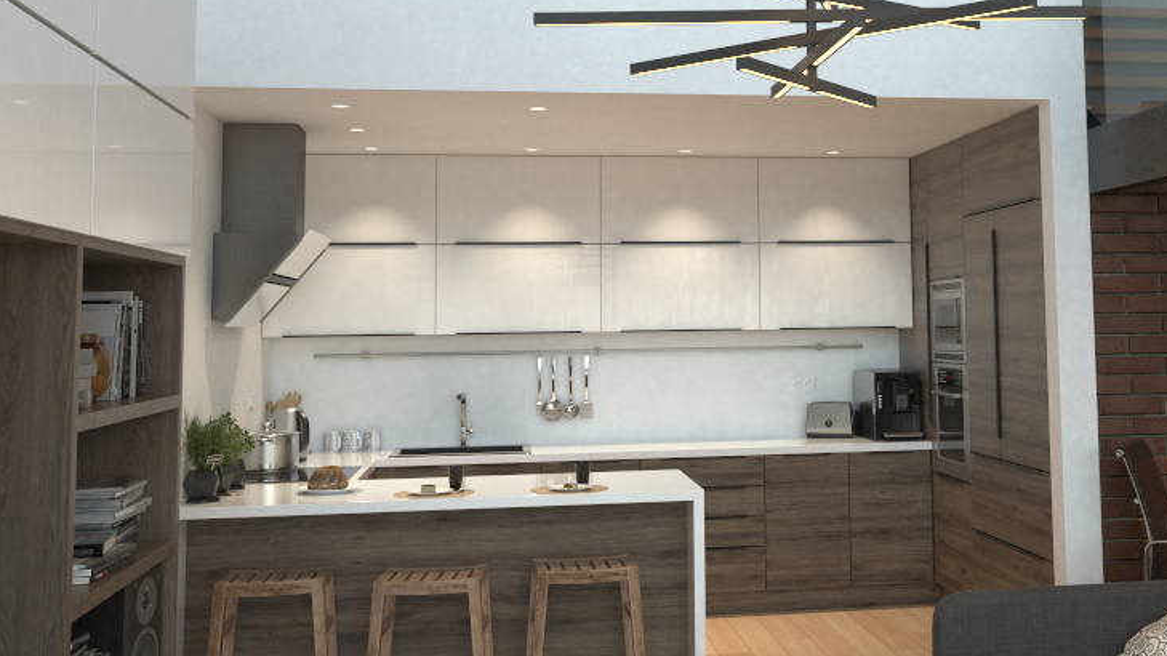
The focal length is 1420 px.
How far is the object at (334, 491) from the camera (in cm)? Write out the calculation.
Endpoints: (298, 490), (364, 488)
Actual size ≈ 26.3 cm
Size in pixels = √((364 - 298)² + (490 - 488)²) = 66 px
Depth = focal length × actual size / size in pixels = 1420 × 26.3 / 66 = 565.8 cm
